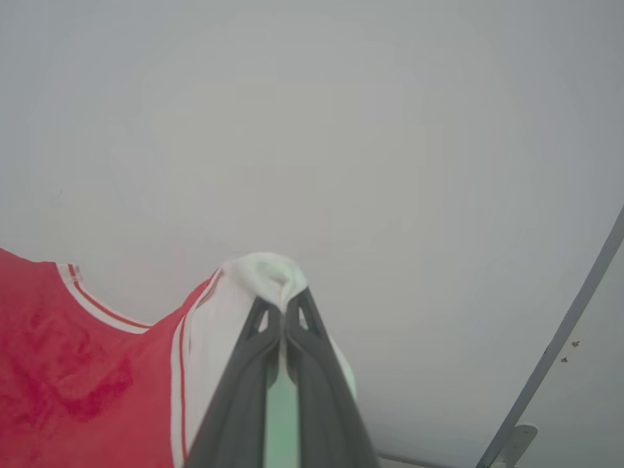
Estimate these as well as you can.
- What depth does the camera see the spot at (573,106) at? I need it in cm. Just the number.
= 37.2
- What depth does the camera see the spot at (301,37) at? I need it in cm. Just the number.
= 35.9
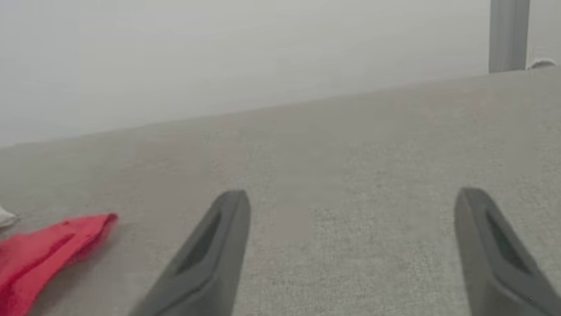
- What depth does the camera see the spot at (538,86) at? I need it in cm. Just the number.
= 37.3
- What depth does the camera see the spot at (438,298) at? I need it in cm. Just the number.
= 22.7
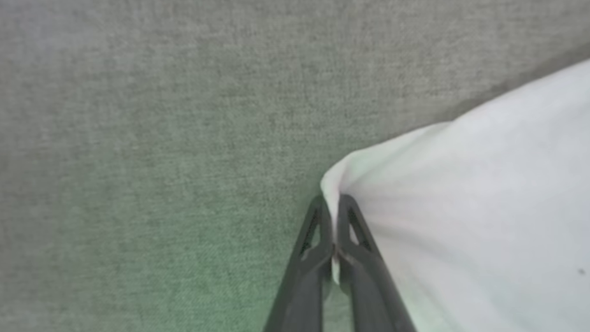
- What depth does the camera see the spot at (244,274) at? I need it in cm. Just the number.
= 10.8
- What depth does the camera see the spot at (167,92) at? I need it in cm. Just the number.
= 10.2
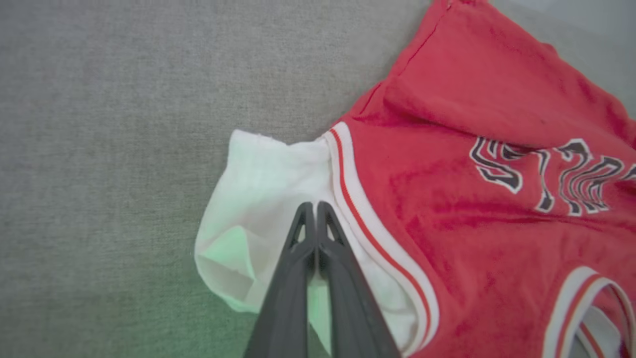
- What depth does the camera see the spot at (90,191) at? I need it in cm. Just the number.
= 11.1
- What depth does the camera see the spot at (487,196) at? I need it in cm. Just the number.
= 14.7
